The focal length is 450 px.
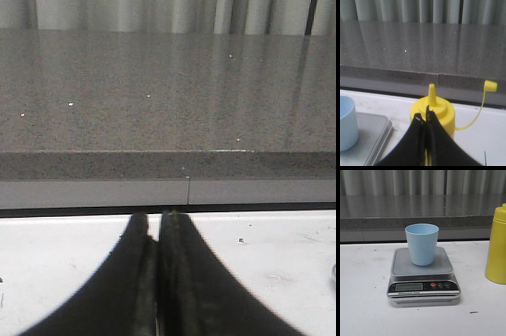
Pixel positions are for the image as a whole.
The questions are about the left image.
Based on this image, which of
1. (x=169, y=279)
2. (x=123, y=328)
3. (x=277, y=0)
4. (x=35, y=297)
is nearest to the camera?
(x=123, y=328)

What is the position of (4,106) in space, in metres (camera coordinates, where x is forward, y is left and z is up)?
(0.652, 0.238, 0.089)

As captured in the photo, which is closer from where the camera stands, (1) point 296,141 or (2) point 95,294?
(2) point 95,294

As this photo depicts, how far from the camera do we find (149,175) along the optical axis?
569 millimetres

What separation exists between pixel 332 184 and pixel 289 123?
10.3 cm

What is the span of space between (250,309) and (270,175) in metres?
0.523

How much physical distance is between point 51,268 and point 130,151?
0.160 meters

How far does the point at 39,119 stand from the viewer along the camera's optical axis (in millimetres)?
619

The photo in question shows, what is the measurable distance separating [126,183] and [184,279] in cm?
49.2

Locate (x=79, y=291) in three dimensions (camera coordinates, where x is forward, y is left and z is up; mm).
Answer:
(82, 16, -22)

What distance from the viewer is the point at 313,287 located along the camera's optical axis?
0.497 meters

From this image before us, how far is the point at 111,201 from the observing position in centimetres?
59.1

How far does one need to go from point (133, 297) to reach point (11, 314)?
16.25 inches

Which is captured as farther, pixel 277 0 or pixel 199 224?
pixel 277 0

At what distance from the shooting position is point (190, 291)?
0.083 m

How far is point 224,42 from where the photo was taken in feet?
3.426

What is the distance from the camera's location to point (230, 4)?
1092 mm

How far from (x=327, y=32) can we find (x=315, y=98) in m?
0.503

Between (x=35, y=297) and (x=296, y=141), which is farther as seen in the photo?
(x=296, y=141)

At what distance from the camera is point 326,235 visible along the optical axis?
57.9 cm

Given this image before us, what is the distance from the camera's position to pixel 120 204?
0.594 metres

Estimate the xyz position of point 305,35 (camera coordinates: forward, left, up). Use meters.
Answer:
(1.144, -0.349, 0.337)

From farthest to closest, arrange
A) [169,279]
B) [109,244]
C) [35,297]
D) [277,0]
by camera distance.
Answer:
[277,0] → [109,244] → [35,297] → [169,279]
